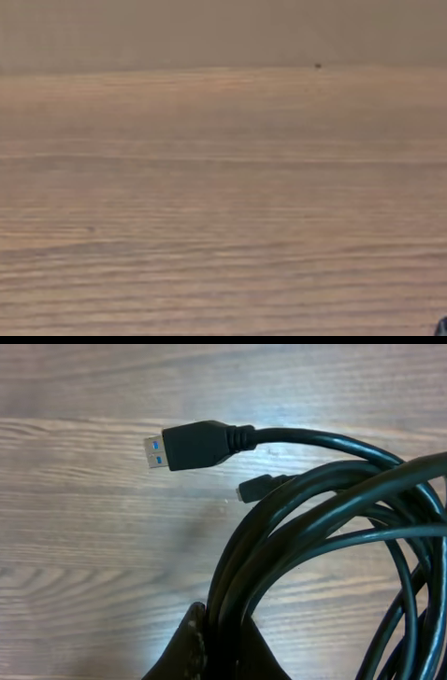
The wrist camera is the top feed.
Looking at this photo, is the spot at pixel (296, 101) farther from the camera than the spot at pixel (135, 179)? Yes or no?
yes

Please tell me whether the spot at pixel (5, 116) or the spot at pixel (290, 219) is farther from the camera.
The spot at pixel (5, 116) lies farther out.

Compute the depth of the spot at pixel (288, 150) in camera coordinates.
51 centimetres from the camera.

At what distance from the camera does the spot at pixel (384, 250) appear?
Looks like 41 centimetres.

I'd like the distance from the camera to the spot at pixel (187, 273).
Looks like 39 centimetres.

how far the spot at pixel (290, 219) from the spot at pixel (384, 250)
Around 6 centimetres.

How far off is the spot at pixel (296, 101) from the spot at pixel (135, 179)?
About 17 centimetres apart.

